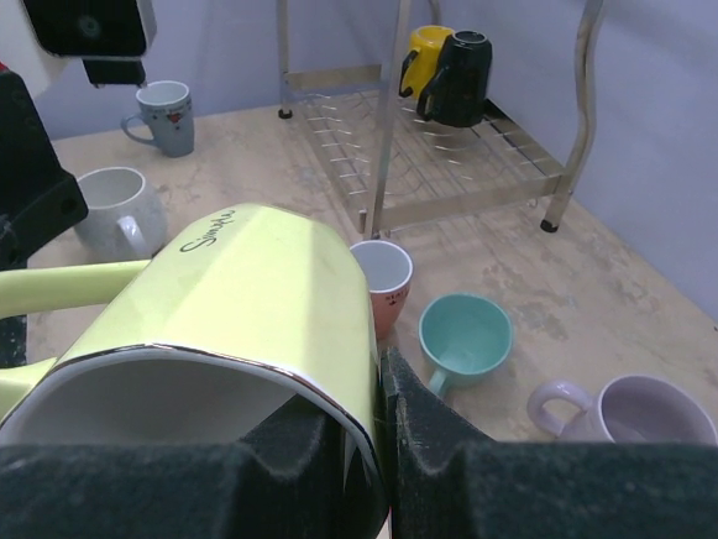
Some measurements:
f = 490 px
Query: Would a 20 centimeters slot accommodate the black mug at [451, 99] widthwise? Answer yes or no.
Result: yes
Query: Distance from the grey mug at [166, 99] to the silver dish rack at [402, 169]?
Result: ~34.9 centimeters
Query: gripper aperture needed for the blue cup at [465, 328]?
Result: ~8.3 centimeters
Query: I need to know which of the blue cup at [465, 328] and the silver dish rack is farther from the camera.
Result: the silver dish rack
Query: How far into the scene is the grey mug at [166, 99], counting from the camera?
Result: ~67.7 centimeters
